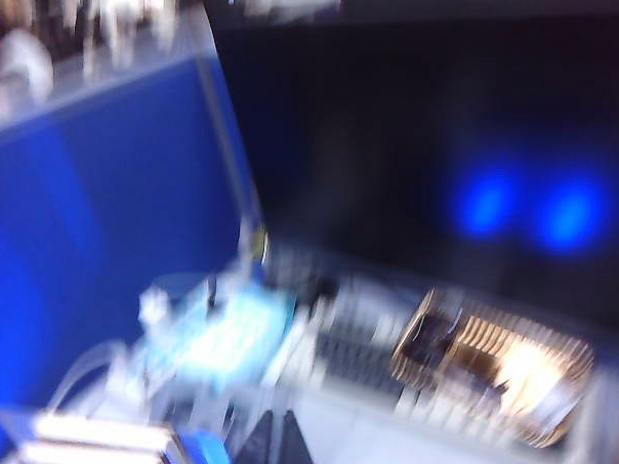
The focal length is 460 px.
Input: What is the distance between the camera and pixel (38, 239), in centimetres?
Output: 69.7 cm
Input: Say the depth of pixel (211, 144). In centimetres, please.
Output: 95.8 cm
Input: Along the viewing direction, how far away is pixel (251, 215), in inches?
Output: 43.1 in
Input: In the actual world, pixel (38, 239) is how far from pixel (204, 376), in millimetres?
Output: 327 mm
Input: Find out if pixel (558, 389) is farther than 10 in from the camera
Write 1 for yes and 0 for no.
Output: 1
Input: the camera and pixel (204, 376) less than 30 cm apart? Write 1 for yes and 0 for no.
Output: 0
